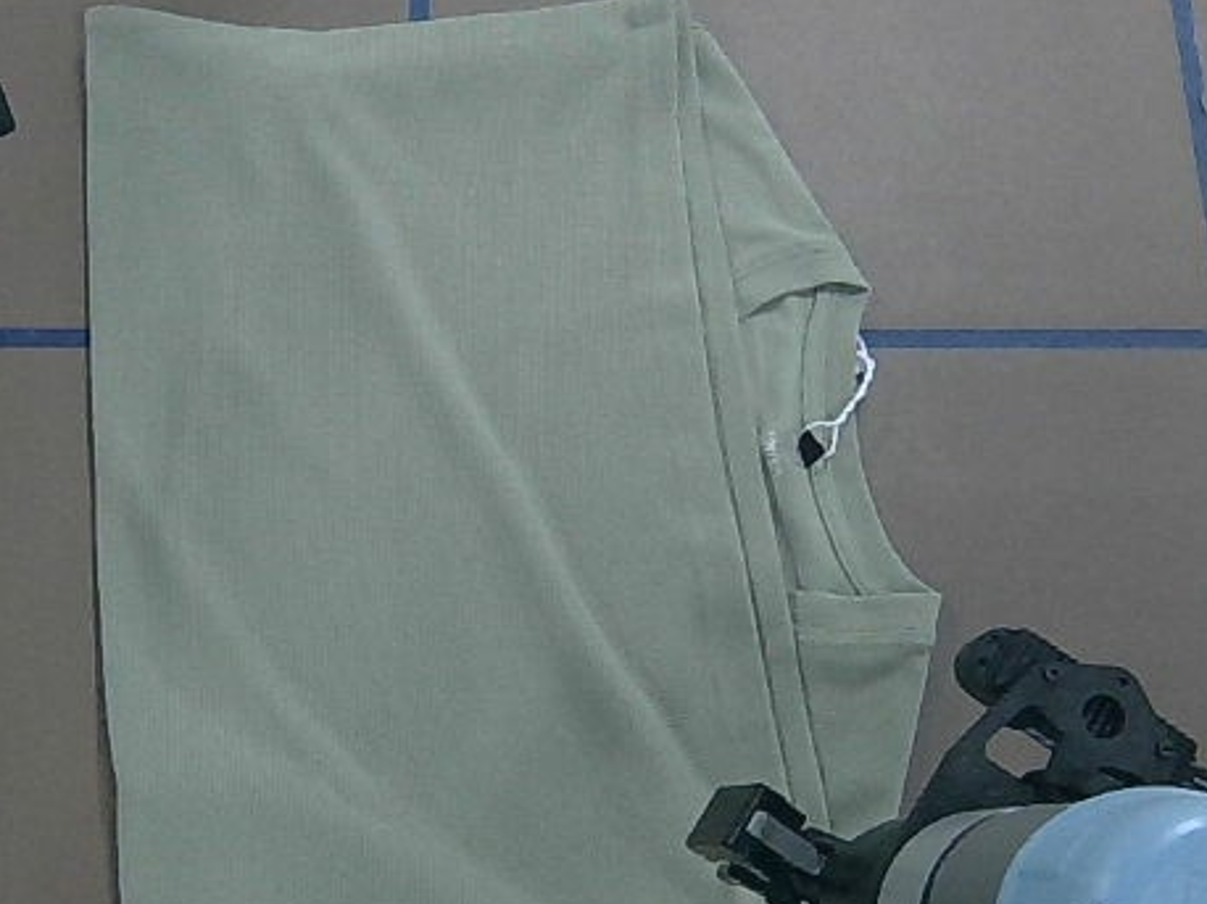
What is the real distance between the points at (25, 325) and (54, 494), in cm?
9.2
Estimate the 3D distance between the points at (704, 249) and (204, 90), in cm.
26.3
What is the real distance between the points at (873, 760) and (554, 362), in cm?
24.1
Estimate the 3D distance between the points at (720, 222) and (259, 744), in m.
0.350
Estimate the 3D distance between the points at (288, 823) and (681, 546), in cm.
22.3
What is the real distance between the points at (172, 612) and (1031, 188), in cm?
47.9
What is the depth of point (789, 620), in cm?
84.0
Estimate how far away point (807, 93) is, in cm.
95.0
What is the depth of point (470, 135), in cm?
93.0
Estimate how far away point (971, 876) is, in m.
0.530
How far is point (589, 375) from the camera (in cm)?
88.9
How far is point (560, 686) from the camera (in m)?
0.829
